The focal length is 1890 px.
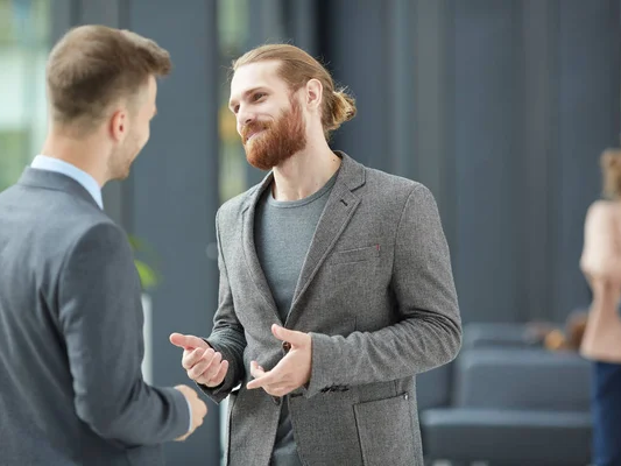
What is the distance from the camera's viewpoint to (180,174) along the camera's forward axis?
870cm

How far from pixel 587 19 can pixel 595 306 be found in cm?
923

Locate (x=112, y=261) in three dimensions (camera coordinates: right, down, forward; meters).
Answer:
(-0.32, 0.05, 3.02)

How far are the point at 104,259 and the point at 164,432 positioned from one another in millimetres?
364

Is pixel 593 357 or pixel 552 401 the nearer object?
pixel 593 357

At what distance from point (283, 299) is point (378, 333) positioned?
0.86 ft

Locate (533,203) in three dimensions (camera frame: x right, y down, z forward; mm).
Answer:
(2032, -271, 17308)

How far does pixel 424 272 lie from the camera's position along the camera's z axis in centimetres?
352

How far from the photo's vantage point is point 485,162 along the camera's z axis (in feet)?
57.5

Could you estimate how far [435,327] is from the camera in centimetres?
353

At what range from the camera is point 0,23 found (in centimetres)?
621

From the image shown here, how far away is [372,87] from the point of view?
645 inches

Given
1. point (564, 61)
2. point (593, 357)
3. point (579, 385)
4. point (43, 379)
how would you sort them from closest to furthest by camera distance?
point (43, 379), point (593, 357), point (579, 385), point (564, 61)

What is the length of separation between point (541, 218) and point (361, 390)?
1375 centimetres

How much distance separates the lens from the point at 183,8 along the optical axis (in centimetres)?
863

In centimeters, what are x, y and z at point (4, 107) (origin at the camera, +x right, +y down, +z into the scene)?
(-102, -42, 629)

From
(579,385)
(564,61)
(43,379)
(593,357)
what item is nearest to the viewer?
(43,379)

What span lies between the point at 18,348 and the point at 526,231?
47.8ft

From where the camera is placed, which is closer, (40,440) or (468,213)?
(40,440)

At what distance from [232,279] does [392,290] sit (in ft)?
1.11

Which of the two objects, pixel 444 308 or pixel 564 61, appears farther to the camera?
pixel 564 61

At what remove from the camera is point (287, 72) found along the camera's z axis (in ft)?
11.8

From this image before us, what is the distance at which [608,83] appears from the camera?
16519mm
